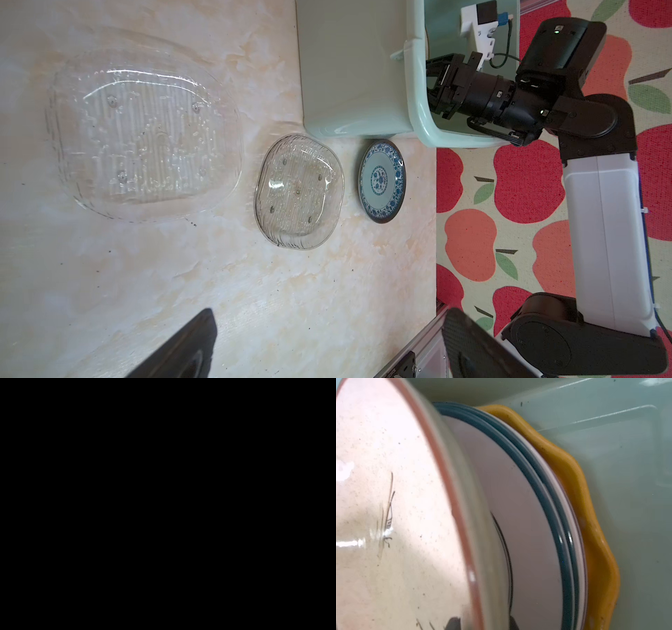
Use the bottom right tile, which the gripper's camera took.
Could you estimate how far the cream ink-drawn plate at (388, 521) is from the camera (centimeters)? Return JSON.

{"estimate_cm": 15.1}

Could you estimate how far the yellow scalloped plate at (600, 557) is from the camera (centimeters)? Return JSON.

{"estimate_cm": 11.2}

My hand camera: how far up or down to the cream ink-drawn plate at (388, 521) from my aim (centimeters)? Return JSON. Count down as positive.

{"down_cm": -0.6}

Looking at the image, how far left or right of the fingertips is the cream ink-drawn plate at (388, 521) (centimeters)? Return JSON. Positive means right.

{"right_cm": -5.8}

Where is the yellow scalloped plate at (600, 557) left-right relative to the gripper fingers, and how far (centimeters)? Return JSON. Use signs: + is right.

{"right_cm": 6.0}

